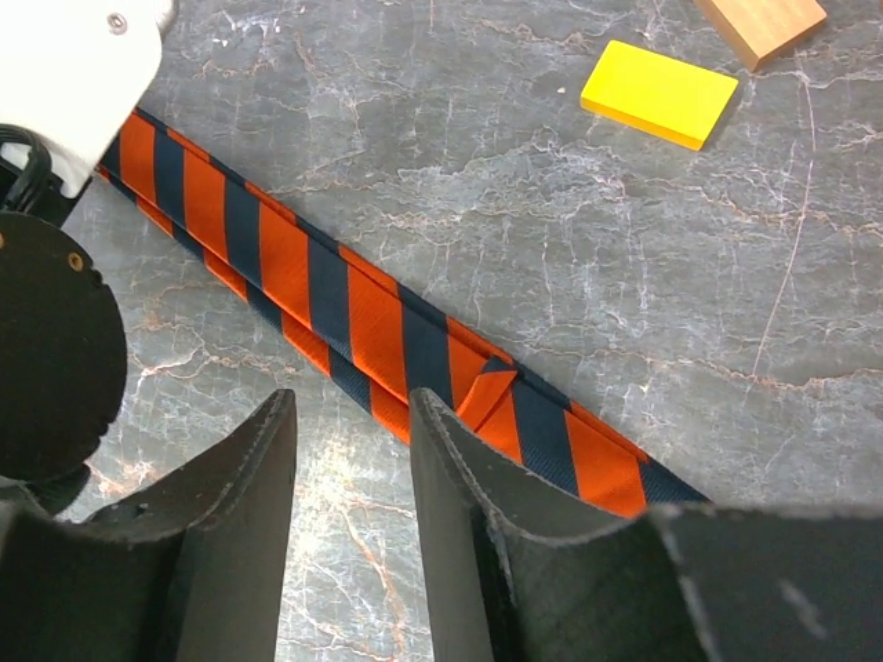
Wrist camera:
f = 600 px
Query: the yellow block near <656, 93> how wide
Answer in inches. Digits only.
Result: 1.1
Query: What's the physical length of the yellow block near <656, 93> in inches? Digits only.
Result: 1.9
